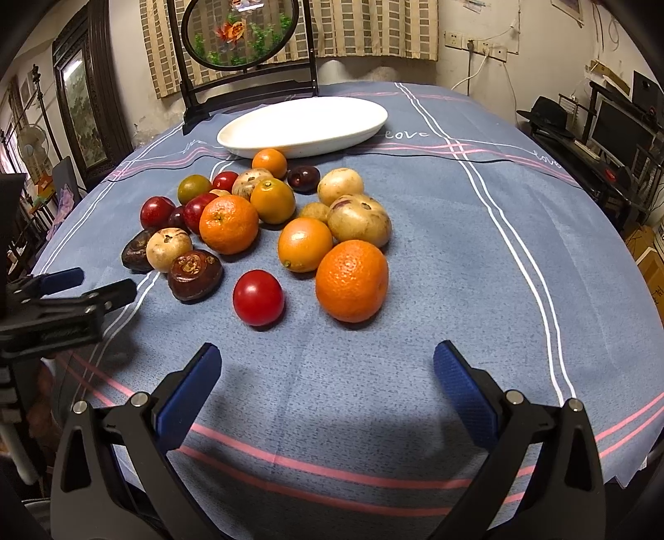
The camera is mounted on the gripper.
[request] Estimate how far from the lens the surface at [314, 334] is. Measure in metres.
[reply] 0.141 m.
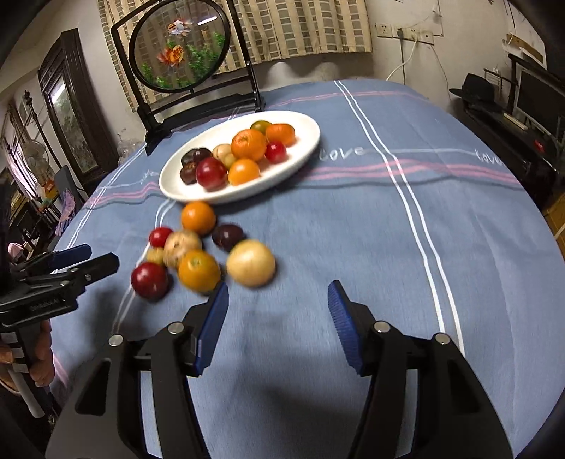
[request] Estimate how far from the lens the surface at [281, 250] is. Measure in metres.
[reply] 0.195 m.
